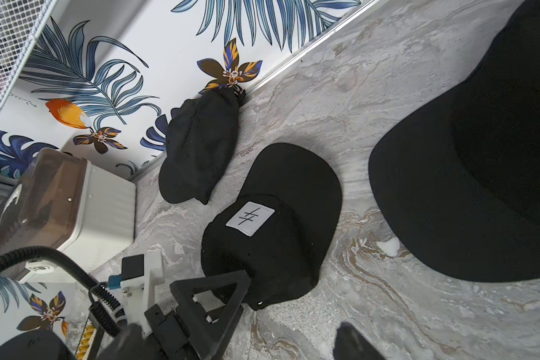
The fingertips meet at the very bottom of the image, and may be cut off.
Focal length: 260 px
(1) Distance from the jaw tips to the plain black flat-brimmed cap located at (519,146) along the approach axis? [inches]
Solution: 4.9 in more.
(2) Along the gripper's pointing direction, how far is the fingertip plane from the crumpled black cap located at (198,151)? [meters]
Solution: Around 0.355 m to go.
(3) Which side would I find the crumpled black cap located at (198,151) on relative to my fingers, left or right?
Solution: For the crumpled black cap located at (198,151), it's left.
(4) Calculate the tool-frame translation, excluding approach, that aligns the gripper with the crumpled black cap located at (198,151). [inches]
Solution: To center the crumpled black cap located at (198,151) on the tool axis, the gripper moves 2.9 in left and 1.9 in down.
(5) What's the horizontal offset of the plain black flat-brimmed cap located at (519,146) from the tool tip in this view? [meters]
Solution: About 0.208 m right, I think.
